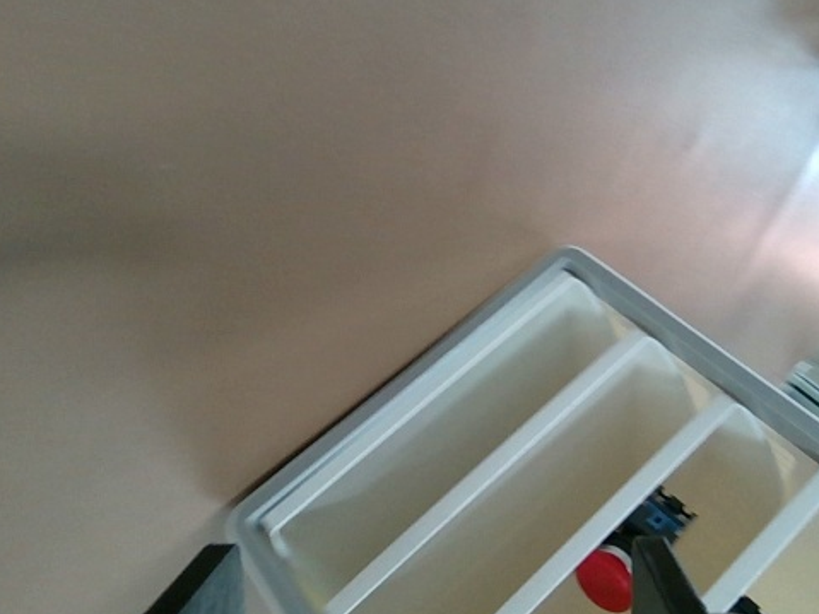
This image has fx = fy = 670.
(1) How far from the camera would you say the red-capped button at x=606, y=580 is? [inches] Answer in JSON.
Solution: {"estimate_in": 14.1}
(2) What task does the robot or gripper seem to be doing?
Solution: Picking or placing parts in a bin
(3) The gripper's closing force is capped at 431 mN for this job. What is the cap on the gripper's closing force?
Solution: The closing force is capped at 431 mN.
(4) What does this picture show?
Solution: A grey-rimmed tray with pale dividers sits on a shiny brownish surface, with a red-capped part in one of its compartments and dark gripper fingers at the bottom edge.
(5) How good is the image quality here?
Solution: The image is somewhat soft and grainy, with a bright glare at the upper right.
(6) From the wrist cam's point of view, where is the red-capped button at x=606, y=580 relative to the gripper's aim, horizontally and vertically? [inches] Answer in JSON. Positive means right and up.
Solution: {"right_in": 3.0, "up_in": -4.1}
